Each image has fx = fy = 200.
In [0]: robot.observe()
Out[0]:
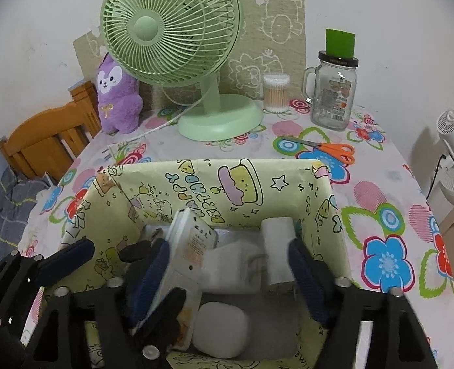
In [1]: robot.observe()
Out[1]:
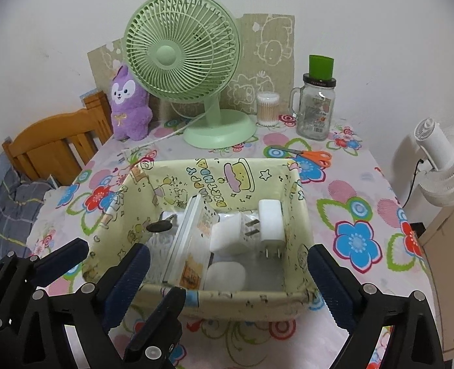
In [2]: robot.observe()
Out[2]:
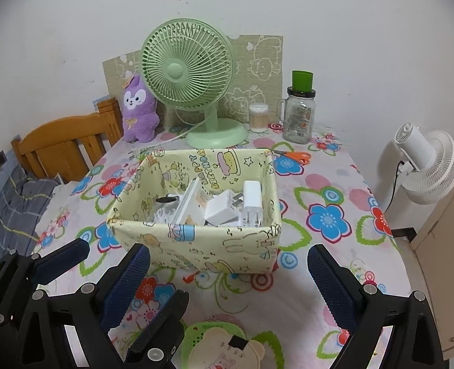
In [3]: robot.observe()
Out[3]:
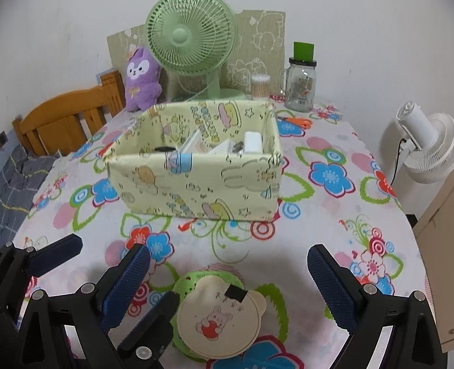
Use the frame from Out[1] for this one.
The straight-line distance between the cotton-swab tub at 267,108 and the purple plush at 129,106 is 13.6 inches.
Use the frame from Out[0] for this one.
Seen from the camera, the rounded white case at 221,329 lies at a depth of 4.7 inches.
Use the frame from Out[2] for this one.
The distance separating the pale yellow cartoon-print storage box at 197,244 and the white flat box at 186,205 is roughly 3.3 inches.
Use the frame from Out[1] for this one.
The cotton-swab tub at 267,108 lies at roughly 17.4 inches from the camera.
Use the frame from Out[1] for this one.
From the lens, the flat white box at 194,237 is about 8.2 inches away.
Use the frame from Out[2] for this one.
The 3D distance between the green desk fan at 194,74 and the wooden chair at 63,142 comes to 30.3 inches.
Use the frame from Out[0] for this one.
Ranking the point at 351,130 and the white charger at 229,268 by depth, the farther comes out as the point at 351,130.
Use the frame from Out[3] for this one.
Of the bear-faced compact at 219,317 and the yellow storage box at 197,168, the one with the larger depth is the yellow storage box.
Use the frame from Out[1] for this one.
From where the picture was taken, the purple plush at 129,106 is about 17.4 inches away.
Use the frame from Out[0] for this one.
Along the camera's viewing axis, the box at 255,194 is 6.4 inches out.
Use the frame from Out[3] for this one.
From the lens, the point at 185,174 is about 7.5 inches away.
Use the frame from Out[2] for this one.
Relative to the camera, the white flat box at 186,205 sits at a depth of 10.6 inches.
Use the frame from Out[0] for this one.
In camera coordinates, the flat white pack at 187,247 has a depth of 6.2 inches.
